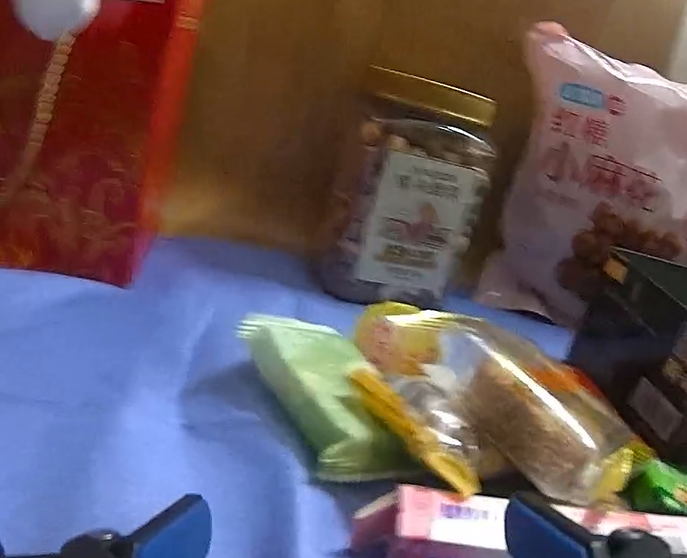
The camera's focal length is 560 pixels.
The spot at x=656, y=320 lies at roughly 28.0 cm from the camera.
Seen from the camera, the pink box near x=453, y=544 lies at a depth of 15.0 cm.
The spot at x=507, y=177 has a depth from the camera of 43.6 cm.
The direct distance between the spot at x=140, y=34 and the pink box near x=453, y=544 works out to 27.4 cm.
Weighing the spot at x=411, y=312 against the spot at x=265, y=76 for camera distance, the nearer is the spot at x=411, y=312.
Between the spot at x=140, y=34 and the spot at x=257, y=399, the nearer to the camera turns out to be the spot at x=257, y=399.
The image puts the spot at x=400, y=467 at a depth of 19.9 cm.
